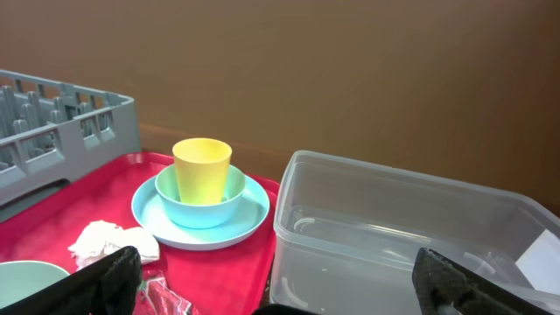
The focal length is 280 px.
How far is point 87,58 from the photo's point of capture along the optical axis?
63.4cm

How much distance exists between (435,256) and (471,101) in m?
0.560

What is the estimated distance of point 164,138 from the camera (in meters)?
0.610

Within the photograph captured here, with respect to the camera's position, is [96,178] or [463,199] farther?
[96,178]

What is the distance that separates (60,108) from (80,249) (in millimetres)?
377

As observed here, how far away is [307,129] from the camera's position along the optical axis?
0.609 m

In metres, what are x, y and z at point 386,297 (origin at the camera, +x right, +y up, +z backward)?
(0.096, -0.123, -0.248)

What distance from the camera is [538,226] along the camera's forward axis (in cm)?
33.8

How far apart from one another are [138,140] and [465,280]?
549mm

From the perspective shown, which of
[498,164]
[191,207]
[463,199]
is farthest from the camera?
[498,164]

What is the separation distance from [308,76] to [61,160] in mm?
430

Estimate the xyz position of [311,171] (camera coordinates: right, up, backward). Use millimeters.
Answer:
(47, -21, -395)

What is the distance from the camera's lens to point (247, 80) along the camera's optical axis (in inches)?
23.18

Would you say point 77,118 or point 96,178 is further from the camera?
point 96,178

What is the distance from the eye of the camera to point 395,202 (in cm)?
39.8

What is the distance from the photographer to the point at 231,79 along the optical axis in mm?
593

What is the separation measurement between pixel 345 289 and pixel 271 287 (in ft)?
0.242

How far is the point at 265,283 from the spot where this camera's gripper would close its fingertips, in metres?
0.228

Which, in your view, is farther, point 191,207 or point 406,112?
point 406,112

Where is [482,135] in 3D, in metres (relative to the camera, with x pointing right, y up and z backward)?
(0.400, 0.042, -0.547)

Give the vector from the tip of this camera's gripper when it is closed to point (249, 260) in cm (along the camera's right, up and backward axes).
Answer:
(-3.2, -8.7, -23.9)

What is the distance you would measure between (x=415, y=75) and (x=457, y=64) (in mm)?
71

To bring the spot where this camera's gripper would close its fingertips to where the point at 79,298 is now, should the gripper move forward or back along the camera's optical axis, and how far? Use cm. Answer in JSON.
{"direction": "back", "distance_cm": 2.9}

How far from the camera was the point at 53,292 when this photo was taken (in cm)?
6.2

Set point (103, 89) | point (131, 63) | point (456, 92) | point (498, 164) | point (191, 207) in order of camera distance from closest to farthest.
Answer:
1. point (191, 207)
2. point (456, 92)
3. point (498, 164)
4. point (131, 63)
5. point (103, 89)

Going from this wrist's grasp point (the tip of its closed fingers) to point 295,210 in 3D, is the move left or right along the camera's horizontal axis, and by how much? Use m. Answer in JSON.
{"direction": "right", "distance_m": 0.027}

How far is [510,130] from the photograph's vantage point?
0.535m
